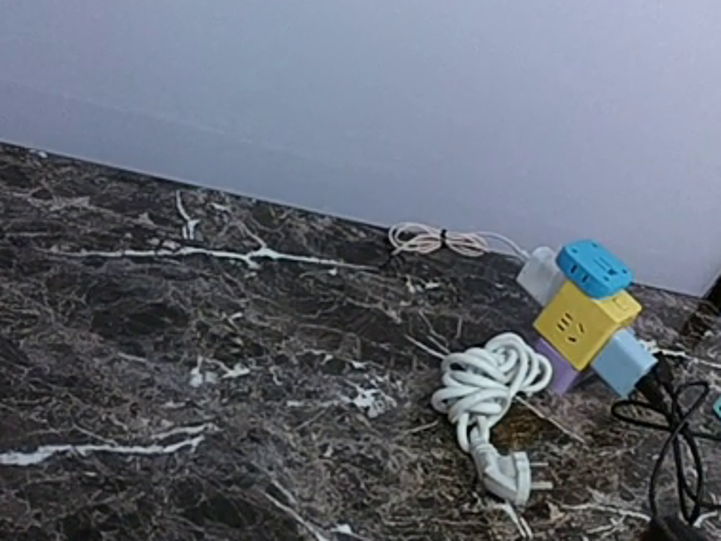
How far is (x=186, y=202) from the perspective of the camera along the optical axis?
1.785 ft

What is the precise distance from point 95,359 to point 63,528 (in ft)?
0.385

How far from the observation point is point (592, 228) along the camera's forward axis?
0.809 metres

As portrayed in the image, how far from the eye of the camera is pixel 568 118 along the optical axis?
27.21 inches

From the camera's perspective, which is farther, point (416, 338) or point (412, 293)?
point (412, 293)

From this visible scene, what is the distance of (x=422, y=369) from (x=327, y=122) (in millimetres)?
260

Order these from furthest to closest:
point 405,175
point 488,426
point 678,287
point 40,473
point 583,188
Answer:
point 678,287 → point 583,188 → point 405,175 → point 488,426 → point 40,473

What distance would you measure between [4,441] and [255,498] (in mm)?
135

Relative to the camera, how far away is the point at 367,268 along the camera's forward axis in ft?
1.909

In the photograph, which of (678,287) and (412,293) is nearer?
(412,293)

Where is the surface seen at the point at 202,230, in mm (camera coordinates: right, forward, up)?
(-129, 521, 32)

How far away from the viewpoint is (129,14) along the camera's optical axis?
496mm

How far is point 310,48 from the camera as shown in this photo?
563 millimetres

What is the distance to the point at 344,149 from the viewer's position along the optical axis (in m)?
0.637

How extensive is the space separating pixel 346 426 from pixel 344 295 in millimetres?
145

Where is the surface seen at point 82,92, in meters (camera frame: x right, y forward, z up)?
(-0.246, 0.524, 0.154)

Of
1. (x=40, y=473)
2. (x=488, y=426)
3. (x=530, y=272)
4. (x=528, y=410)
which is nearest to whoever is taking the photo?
(x=40, y=473)

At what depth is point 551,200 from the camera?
29.76 inches

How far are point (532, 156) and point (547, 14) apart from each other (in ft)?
0.546

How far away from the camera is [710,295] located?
98.8cm

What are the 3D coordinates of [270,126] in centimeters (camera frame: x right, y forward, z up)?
(-8.5, 59.8, 13.5)

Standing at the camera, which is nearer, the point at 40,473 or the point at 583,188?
the point at 40,473

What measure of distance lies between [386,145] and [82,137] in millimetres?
296
